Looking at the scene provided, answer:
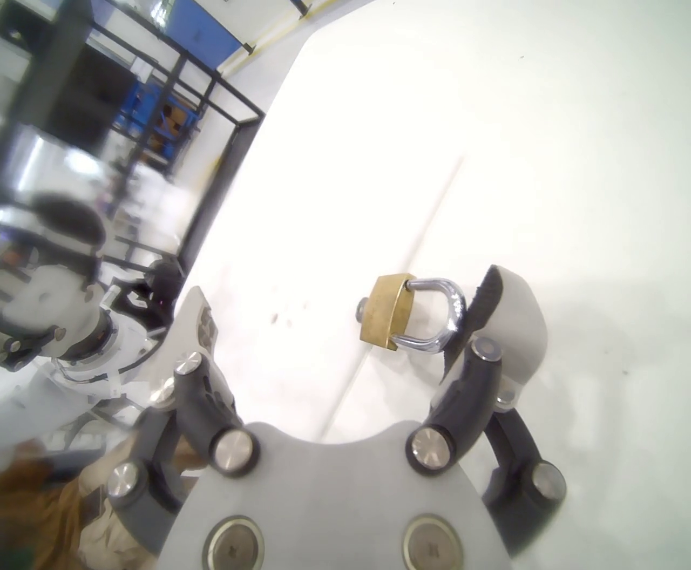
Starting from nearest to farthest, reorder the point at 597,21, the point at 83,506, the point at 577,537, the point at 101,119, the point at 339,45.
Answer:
the point at 577,537 → the point at 597,21 → the point at 339,45 → the point at 83,506 → the point at 101,119

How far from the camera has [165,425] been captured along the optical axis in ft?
0.222

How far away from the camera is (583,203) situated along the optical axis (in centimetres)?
12.5

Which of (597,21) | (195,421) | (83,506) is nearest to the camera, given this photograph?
(195,421)

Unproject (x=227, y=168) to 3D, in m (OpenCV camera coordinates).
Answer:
(-0.546, -0.498, 1.204)

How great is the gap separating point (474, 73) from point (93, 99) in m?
3.796

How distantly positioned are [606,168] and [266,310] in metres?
0.288

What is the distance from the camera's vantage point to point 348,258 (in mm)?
227

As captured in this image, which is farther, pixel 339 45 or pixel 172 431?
pixel 339 45

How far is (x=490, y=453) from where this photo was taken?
0.406 feet

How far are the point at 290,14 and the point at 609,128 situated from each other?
3651mm

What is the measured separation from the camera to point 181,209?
9.753 feet

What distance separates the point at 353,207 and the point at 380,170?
0.040 meters

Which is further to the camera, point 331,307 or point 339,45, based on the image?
point 339,45

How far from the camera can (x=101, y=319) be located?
0.253 meters

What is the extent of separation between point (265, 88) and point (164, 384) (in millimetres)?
3208

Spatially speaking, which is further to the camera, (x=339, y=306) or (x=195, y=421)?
(x=339, y=306)

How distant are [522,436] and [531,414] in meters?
0.063

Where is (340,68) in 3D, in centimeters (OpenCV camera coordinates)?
(-0.4, -26.9, 32.9)

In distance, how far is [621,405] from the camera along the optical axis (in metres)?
0.097

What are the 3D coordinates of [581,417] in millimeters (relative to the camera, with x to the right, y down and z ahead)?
(103, 62, 105)

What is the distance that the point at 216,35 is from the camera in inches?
121.62

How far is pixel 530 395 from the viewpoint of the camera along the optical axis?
120mm
